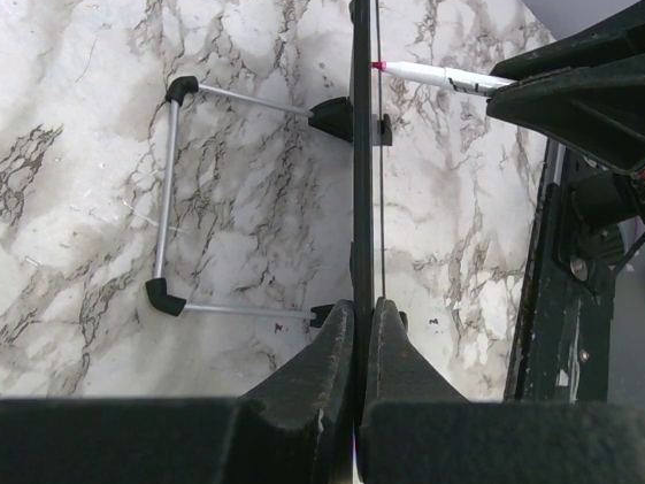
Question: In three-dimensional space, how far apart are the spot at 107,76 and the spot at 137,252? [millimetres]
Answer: Roughly 113 mm

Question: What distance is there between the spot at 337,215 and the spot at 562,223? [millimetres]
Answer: Roughly 294 mm

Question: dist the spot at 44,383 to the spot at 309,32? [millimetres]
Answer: Roughly 322 mm

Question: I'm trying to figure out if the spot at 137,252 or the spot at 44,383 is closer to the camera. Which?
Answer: The spot at 44,383

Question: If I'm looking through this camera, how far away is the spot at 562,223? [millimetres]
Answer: Roughly 526 mm

